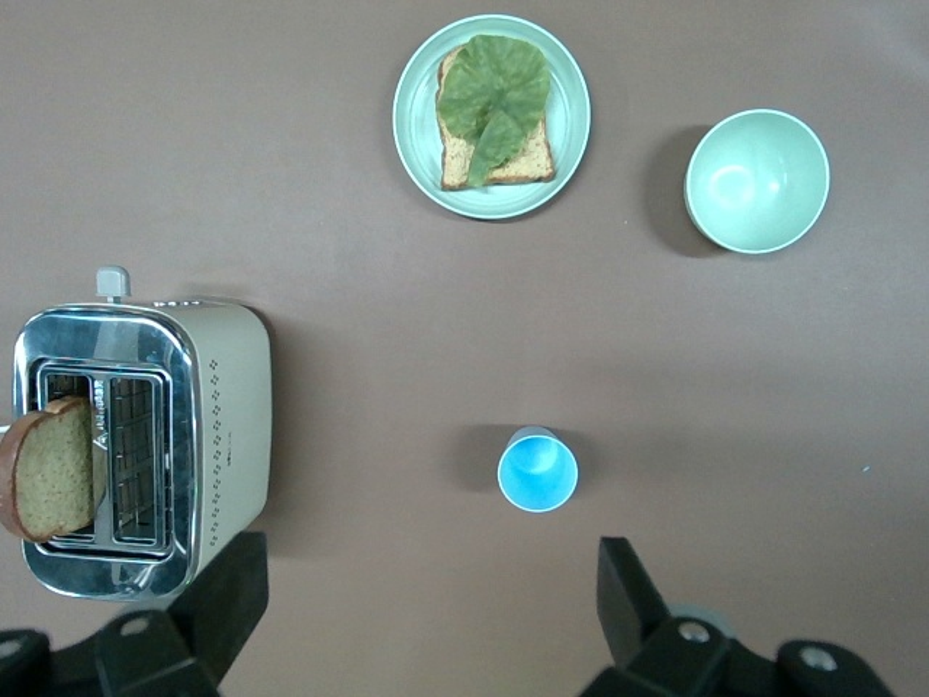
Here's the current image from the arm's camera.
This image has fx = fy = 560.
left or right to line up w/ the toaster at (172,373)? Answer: left
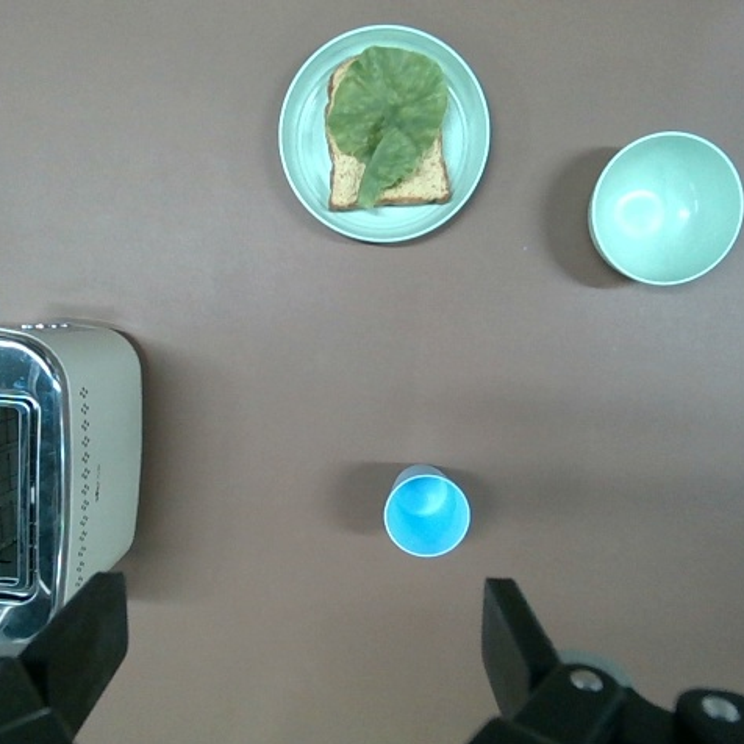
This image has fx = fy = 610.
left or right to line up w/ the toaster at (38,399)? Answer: left
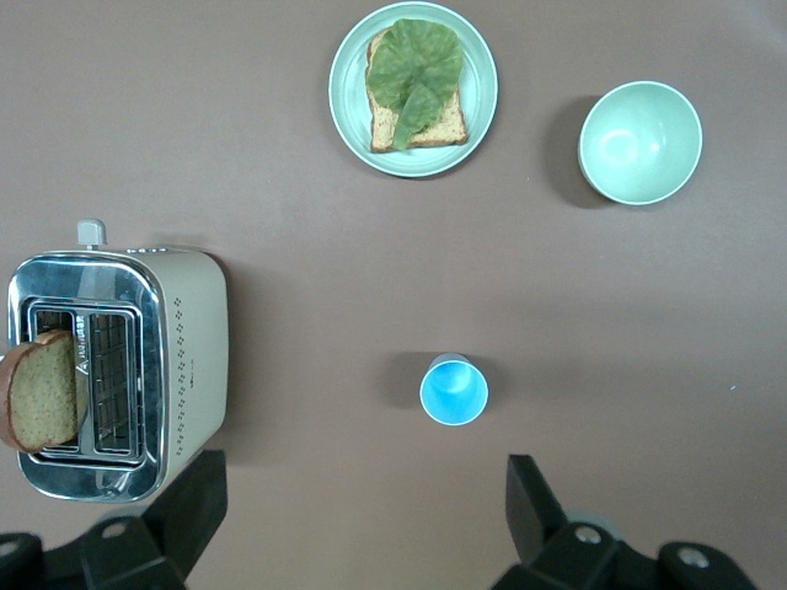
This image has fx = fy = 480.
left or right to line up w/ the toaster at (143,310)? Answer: left
